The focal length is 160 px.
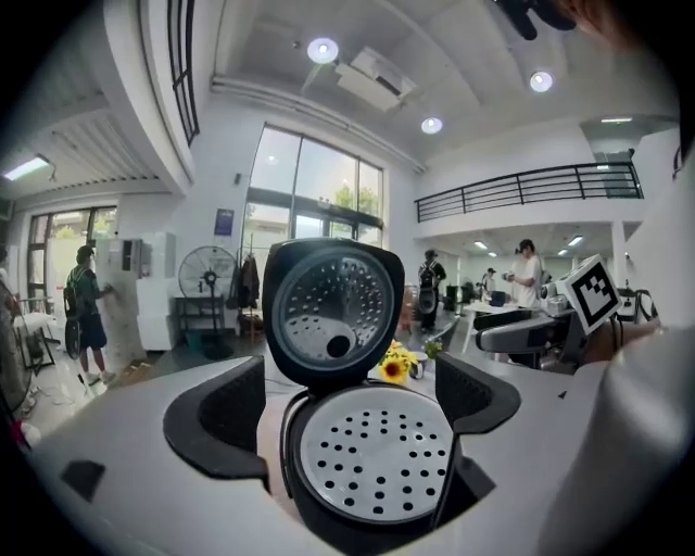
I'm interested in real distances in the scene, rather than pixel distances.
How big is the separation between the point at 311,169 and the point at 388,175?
2406 mm

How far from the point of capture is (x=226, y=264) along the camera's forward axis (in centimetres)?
233.5

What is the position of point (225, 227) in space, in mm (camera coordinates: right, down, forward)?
(-2184, -830, 2302)

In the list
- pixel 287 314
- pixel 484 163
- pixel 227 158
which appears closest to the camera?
pixel 287 314

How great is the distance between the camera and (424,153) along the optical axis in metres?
4.776

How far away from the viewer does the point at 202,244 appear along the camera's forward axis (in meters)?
2.090

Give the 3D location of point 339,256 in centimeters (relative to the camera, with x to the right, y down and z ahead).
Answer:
(-2.4, -3.1, 25.9)

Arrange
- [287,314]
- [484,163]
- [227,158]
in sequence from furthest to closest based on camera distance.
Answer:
[484,163] > [227,158] > [287,314]

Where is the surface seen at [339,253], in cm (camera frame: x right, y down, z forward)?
(-2.4, -3.6, 25.8)

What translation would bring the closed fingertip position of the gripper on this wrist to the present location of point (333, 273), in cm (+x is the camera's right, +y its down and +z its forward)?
(-4.1, -5.9, 15.3)

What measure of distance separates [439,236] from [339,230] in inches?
122.03

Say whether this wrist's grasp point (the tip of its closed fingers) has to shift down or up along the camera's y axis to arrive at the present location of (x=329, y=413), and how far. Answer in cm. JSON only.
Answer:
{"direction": "down", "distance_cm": 18.5}

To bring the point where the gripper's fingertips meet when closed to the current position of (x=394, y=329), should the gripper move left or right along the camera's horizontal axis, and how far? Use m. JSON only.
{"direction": "right", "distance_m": 0.078}

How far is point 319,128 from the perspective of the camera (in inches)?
123.75

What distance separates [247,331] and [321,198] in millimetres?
3212

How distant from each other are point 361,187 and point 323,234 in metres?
1.902

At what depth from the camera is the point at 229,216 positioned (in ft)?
7.657

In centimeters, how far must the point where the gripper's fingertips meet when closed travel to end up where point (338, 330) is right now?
18.5

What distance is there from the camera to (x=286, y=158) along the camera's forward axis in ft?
9.962

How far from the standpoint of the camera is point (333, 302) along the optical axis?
0.274 meters

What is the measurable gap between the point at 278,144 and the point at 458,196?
489.9 cm

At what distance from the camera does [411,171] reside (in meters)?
5.082

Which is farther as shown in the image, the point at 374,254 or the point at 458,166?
the point at 458,166

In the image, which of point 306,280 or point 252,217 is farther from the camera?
point 252,217

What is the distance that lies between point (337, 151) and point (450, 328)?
4.815 metres

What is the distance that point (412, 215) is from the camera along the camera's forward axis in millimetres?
5115

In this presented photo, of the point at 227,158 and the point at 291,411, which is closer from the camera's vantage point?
the point at 291,411
